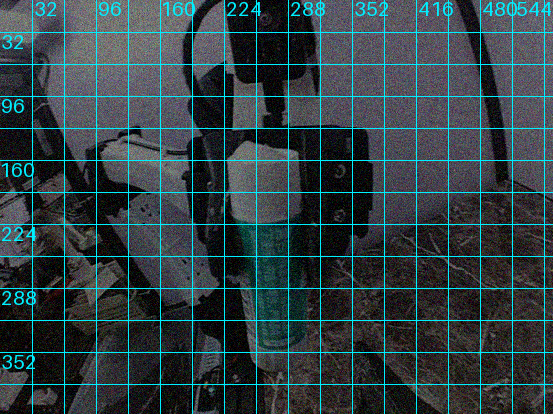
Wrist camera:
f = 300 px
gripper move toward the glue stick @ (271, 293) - 0 cm right, 2 cm up, 1 cm forward.
